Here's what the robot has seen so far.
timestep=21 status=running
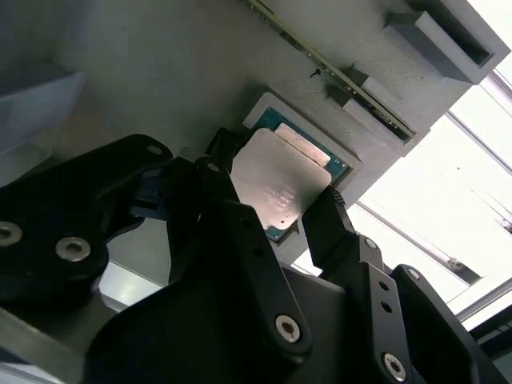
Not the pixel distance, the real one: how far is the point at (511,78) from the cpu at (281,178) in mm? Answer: approx. 117 millimetres
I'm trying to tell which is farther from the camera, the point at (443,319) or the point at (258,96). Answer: the point at (258,96)
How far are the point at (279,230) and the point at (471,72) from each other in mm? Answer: approx. 104 millimetres
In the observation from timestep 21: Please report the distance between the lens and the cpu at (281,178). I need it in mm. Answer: approx. 145 millimetres
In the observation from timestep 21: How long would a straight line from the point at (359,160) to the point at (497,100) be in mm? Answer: approx. 73 millimetres
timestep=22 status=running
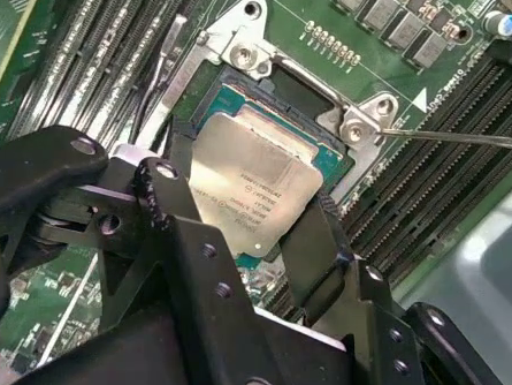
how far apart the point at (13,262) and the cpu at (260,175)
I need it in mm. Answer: approx. 79 millimetres
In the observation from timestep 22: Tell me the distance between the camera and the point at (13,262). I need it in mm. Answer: approx. 91 millimetres
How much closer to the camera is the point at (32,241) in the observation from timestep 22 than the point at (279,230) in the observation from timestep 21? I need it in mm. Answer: 67 millimetres
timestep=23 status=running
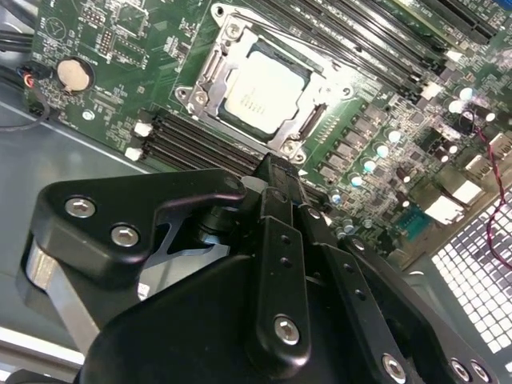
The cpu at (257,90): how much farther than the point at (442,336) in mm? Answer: approx. 116 millimetres
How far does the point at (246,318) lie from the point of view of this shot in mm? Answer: approx. 69 millimetres
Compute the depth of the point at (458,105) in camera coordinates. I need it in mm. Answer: approx. 206 millimetres
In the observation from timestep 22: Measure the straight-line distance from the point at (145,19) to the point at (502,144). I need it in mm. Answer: approx. 133 millimetres
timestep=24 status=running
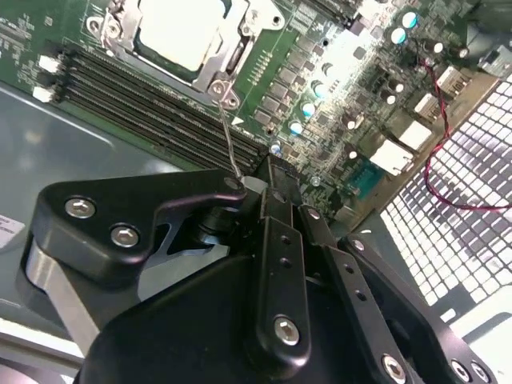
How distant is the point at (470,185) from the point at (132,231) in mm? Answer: approx. 159 millimetres
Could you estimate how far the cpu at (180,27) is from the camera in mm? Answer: approx. 184 millimetres
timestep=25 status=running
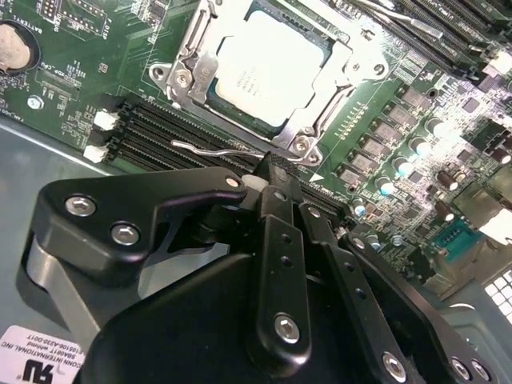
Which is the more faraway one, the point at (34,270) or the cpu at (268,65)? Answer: the cpu at (268,65)
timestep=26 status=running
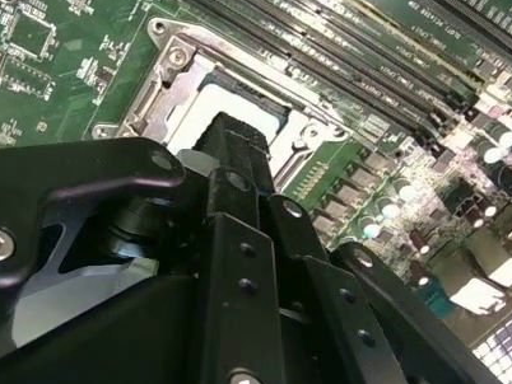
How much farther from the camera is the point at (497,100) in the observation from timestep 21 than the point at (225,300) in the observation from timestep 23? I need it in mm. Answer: 77 millimetres
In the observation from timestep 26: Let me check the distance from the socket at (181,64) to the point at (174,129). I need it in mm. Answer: approx. 31 millimetres
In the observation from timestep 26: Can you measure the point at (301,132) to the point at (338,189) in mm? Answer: approx. 38 millimetres
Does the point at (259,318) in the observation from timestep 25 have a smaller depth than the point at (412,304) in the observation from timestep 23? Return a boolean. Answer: true
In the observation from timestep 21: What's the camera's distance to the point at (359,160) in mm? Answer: approx. 148 millimetres
